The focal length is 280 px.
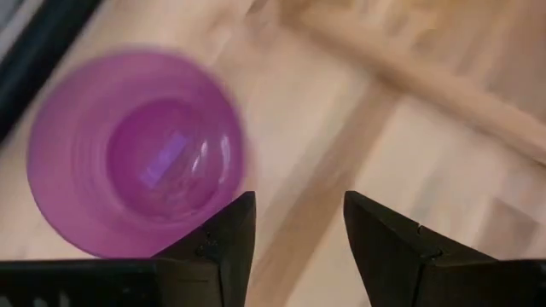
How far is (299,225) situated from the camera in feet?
0.62

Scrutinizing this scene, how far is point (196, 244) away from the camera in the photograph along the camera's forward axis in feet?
0.21

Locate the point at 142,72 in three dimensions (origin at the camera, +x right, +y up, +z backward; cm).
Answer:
(-9.6, 6.0, -19.7)

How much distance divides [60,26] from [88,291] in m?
0.23

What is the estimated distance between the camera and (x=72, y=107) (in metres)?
0.19

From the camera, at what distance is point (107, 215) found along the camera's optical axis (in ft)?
0.61

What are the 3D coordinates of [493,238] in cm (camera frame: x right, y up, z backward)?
(15.3, -5.8, -19.1)

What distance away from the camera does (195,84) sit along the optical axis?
0.645 feet

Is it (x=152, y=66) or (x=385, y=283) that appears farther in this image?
(x=152, y=66)

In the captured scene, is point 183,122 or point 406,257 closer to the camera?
point 406,257

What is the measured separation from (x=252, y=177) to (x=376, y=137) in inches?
3.65

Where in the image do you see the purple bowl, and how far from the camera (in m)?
[140,149], 0.190 m

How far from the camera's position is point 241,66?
199 mm

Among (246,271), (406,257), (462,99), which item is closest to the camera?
(406,257)

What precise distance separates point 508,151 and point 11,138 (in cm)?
34.9

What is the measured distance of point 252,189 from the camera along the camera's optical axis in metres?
0.19

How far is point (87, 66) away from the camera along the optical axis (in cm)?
19.7

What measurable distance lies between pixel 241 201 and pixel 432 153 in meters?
0.16
